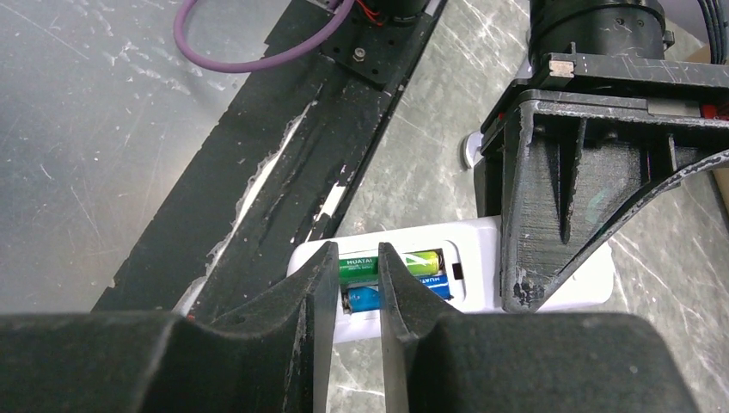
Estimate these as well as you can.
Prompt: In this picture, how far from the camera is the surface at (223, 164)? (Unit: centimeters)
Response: It's roughly 29.1 cm from the lens.

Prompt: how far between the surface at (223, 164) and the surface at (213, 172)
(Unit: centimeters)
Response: That's roughly 0.9 cm.

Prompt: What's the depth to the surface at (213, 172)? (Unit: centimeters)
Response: Depth: 28.7 cm.

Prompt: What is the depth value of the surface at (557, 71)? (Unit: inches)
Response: Roughly 5.5 in from the viewpoint.

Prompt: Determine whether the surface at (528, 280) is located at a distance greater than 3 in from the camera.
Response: Yes

